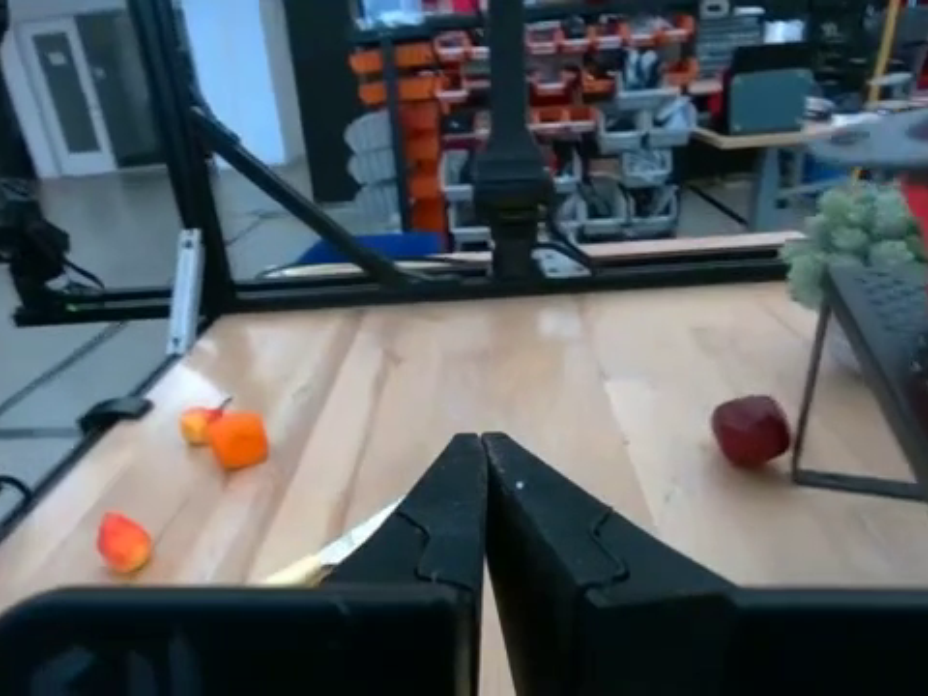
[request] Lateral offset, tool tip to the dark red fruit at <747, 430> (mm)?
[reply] 195 mm to the right, approximately.
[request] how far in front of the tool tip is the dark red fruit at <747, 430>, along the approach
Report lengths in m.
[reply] 0.249 m.
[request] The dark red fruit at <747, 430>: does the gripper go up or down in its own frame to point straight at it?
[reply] Shift down.
